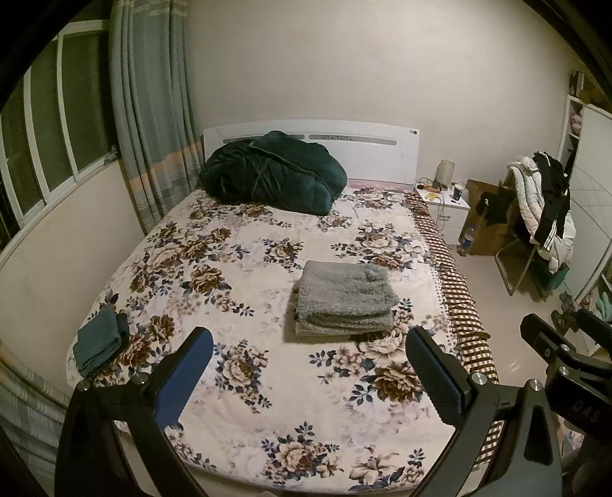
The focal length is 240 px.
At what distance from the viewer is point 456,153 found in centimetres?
159.1

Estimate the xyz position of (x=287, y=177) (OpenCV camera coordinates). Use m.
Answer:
(-0.128, -0.481, 1.307)

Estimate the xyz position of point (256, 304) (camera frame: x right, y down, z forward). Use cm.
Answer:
(-19.4, 16.3, 82.7)

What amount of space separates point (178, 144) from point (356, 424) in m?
1.99

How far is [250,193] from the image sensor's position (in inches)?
51.80

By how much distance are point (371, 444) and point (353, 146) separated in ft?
5.94

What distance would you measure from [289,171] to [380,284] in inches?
36.46

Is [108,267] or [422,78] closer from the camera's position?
[108,267]

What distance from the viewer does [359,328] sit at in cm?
67.9

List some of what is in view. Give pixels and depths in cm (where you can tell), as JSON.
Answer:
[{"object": "gray fleece pants", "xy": [344, 296], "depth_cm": 68.7}, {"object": "small teal folded cloth", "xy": [100, 340]}, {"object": "bed", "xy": [268, 401], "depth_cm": 57.3}, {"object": "dark green quilt", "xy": [274, 172], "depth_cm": 130.1}]

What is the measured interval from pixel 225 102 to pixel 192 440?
6.941 feet

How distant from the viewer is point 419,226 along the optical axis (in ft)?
4.09

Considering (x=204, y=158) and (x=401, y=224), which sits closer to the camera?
(x=401, y=224)

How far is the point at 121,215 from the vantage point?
113.3 centimetres

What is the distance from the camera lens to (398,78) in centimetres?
127.5

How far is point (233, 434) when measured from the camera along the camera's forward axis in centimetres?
50.1

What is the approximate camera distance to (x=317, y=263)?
0.81m

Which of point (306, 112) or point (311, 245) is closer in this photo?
point (311, 245)
